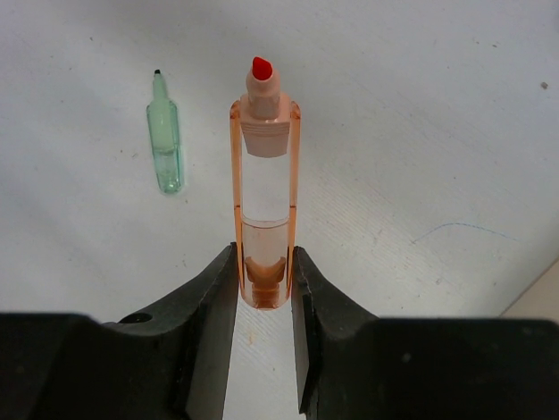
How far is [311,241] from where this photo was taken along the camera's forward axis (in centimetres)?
31.2

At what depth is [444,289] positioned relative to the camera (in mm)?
300

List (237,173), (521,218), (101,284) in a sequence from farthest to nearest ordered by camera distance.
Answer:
(101,284) → (521,218) → (237,173)

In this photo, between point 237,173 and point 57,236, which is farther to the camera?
point 57,236

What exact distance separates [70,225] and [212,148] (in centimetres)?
15.3

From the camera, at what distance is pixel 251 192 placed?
0.132 meters

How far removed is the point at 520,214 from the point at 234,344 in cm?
27.6

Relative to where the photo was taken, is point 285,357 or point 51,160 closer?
point 285,357

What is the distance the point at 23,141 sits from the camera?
338 millimetres

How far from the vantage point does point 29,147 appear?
0.337 meters

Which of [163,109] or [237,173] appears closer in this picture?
[237,173]

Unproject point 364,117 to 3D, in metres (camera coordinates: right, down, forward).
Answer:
(0.077, -0.083, 0.316)

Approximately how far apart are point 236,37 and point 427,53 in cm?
17.7

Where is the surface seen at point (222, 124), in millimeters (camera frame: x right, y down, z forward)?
(-52, -79, 325)

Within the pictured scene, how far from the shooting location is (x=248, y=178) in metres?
0.131

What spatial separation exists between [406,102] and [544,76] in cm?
12.2

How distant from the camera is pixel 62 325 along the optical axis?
3.3 cm

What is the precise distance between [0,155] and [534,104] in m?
0.500

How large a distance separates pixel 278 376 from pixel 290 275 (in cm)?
20.2

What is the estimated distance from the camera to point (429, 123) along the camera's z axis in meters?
0.312

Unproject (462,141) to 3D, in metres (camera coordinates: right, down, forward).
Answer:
(0.162, -0.061, 0.309)

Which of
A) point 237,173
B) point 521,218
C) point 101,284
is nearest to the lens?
point 237,173

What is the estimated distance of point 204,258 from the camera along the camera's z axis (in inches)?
12.49
